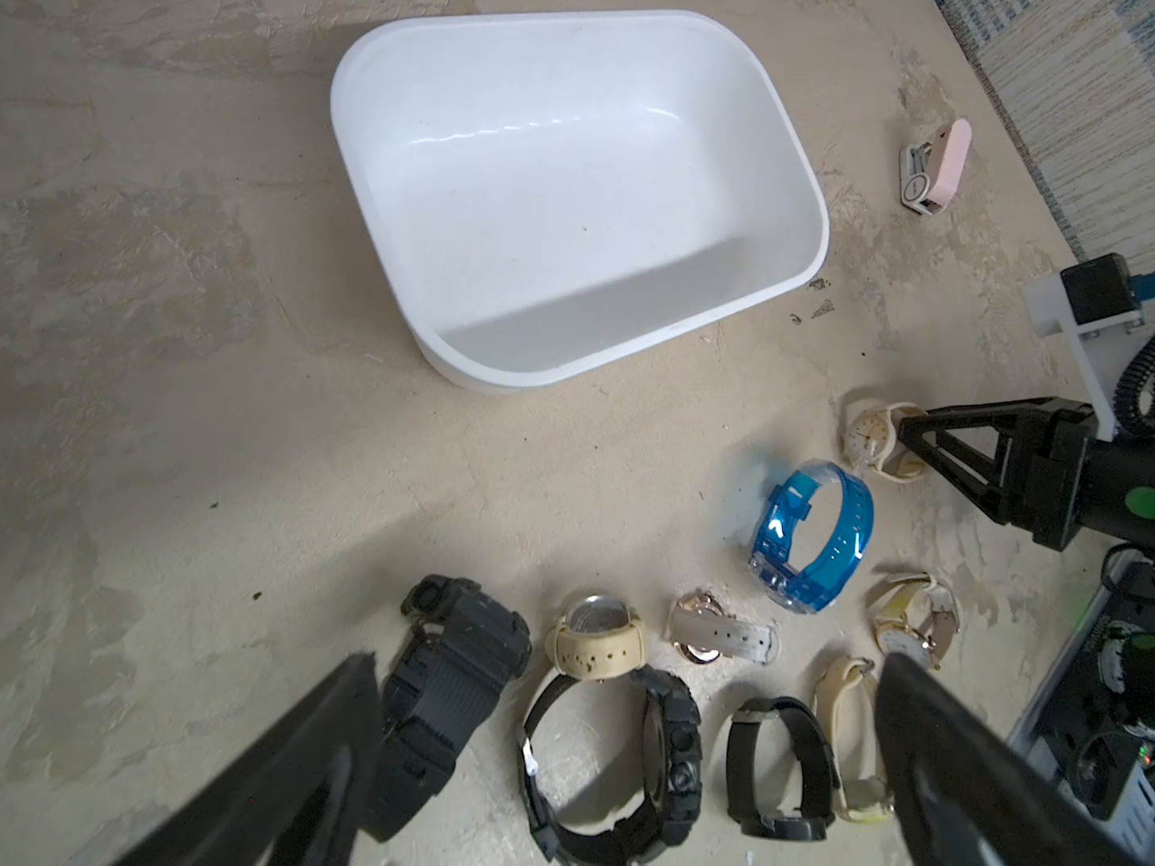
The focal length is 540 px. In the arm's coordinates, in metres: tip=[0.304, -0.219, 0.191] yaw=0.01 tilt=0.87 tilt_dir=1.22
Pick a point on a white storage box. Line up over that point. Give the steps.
White storage box: at (570, 197)
Going straight down, the gripper lands at: (505, 620)
Gap right in the image ~ 0.031 m
Gap up in the image ~ 0.210 m
Image right, in the arm's axes = (cos(yaw), sin(yaw)) = (cos(0.01), sin(0.01)) = (1.000, 0.010)
Image up, in the arm's axes = (-sin(yaw), cos(yaw)) = (-0.010, 1.000)
Move = gap right * image right + gap up * image up = 0.031 * (1.000, 0.010) + 0.210 * (-0.010, 1.000) = (0.029, 0.210) m
Goal = tip + move = (0.304, -0.219) + (0.029, 0.210) = (0.333, -0.009) m
Length of the move = sqrt(0.029**2 + 0.210**2) = 0.212 m
Lined up before the move (within 0.02 m)? 0.212 >= 0.02, so no
